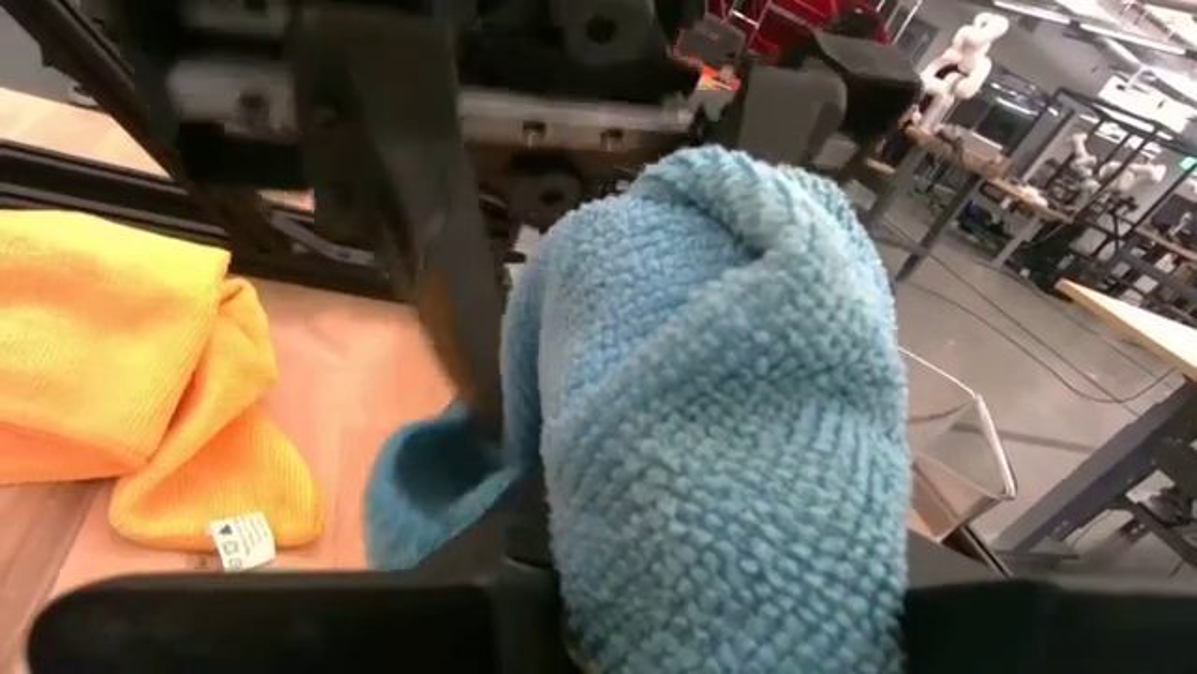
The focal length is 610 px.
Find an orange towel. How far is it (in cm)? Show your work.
Location: (139, 373)
Edges: (160, 236), (160, 545)
Apparent size = 545 - 236 = 309 px
True size: about 13.4 cm
Distance = focal length * true size / apparent size = 610 * 13.4 / 309 = 26.5 cm
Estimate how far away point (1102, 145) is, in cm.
453.2
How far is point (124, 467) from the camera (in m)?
0.245
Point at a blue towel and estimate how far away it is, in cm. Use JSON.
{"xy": [704, 377], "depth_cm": 5.8}
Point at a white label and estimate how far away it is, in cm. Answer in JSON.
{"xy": [244, 536], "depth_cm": 25.4}
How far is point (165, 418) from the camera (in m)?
0.252
